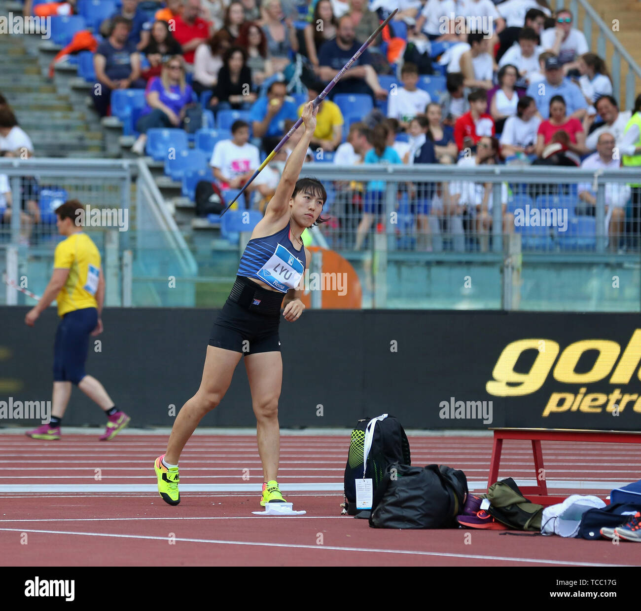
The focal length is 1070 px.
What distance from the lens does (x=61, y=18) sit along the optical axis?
1897cm

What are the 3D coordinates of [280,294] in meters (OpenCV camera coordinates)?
(-0.27, -0.07, 7.21)

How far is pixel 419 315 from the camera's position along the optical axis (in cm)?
1324

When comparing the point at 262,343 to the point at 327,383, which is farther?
the point at 327,383

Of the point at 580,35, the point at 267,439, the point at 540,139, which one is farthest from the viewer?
the point at 580,35

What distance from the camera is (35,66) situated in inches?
746

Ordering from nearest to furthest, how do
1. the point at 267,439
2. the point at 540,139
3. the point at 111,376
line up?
the point at 267,439
the point at 111,376
the point at 540,139

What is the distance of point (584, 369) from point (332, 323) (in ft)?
10.3

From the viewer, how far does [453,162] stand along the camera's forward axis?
49.5 ft

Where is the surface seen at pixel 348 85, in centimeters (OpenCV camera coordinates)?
(45, -351, 1712)

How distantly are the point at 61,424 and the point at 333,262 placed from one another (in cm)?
393

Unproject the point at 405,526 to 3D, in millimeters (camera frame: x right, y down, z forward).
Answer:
(504, 1319, 6387)

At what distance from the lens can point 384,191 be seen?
13156mm

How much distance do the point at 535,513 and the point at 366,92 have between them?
11.8 metres

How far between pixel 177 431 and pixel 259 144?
921 centimetres

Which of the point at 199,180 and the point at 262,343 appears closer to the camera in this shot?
the point at 262,343

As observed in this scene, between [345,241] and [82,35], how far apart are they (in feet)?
25.8

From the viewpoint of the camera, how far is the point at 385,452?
273 inches

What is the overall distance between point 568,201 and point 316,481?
576 centimetres

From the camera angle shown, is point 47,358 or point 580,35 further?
point 580,35

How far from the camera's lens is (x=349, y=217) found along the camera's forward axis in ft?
42.8

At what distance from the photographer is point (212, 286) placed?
512 inches
